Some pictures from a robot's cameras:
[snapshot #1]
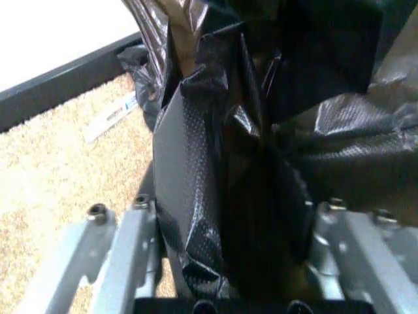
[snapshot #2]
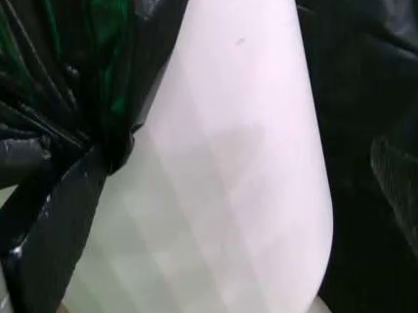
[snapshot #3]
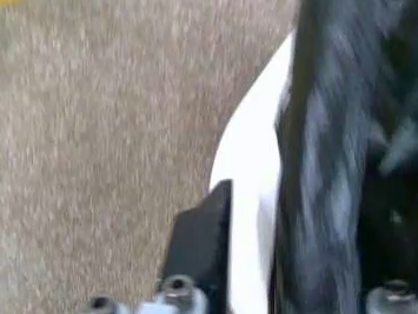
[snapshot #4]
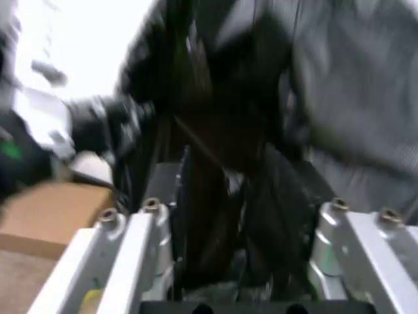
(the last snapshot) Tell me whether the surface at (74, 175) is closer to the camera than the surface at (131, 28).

No

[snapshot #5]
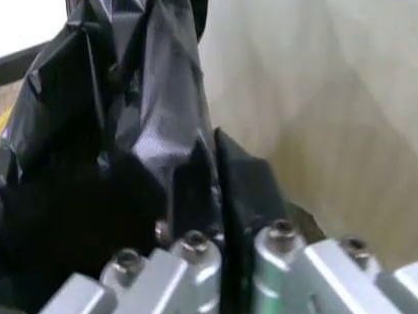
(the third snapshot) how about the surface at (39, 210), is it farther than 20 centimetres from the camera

Yes

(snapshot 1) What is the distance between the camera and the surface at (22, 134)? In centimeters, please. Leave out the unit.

31.2

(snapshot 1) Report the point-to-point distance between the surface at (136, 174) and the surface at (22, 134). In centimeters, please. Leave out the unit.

17.5

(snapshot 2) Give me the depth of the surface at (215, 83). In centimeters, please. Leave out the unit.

13.2

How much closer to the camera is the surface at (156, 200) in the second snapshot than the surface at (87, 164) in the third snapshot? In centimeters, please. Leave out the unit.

17.8

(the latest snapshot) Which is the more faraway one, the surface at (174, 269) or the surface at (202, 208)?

surface at (202, 208)

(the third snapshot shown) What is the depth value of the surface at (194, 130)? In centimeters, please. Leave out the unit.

35.5

